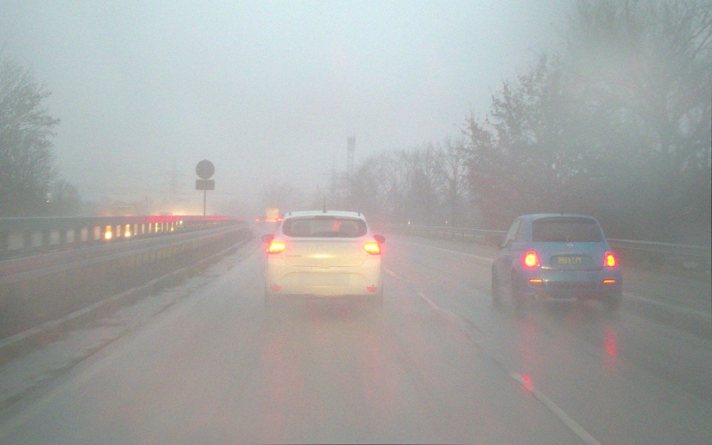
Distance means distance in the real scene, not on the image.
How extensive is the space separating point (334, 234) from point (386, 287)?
1.00m

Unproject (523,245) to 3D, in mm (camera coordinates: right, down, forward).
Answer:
(2406, 387, 18037)

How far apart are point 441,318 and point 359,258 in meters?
1.76

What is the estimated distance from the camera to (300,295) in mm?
17071

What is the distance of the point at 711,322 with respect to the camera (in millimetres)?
17663

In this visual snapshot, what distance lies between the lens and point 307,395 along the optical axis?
55.9 ft

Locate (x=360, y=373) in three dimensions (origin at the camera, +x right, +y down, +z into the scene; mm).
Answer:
(86, 2069, 16974)

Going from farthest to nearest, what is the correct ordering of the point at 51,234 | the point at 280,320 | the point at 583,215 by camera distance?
the point at 51,234 > the point at 583,215 > the point at 280,320

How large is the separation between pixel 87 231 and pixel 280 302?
22.1ft

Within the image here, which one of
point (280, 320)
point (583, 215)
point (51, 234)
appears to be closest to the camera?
point (280, 320)

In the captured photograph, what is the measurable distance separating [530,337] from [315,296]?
10.6 ft

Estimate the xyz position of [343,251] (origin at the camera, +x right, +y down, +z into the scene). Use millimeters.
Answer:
(-141, 454, 17112)

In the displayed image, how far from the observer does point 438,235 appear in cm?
1709

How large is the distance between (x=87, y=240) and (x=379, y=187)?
7527mm

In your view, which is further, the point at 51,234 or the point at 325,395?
the point at 51,234

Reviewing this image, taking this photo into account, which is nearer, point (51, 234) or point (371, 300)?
point (371, 300)

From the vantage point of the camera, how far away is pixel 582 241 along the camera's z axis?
1792 cm

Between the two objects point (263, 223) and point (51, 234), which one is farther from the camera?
point (51, 234)

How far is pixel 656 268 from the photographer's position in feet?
58.6

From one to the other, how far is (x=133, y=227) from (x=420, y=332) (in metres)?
12.6

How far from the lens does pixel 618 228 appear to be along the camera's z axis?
1798 centimetres

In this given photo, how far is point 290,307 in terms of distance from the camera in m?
17.0

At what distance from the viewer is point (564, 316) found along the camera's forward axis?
709 inches
